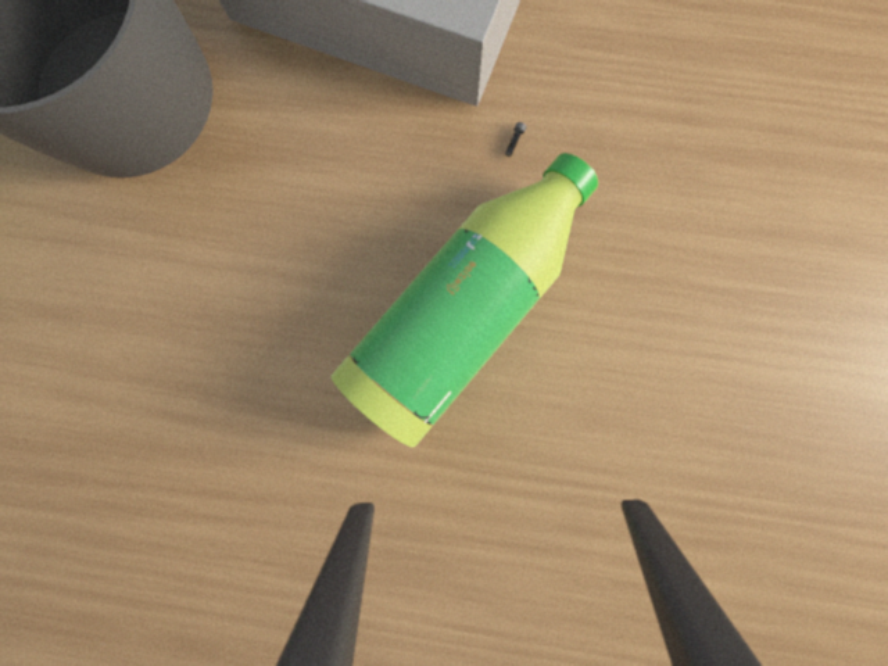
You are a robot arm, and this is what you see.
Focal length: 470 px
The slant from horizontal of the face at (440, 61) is 90 deg.
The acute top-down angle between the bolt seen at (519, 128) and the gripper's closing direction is 65 deg.
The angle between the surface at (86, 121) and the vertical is 2 deg.
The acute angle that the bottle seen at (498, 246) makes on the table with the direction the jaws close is 48 deg.
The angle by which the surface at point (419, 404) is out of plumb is 53 deg.
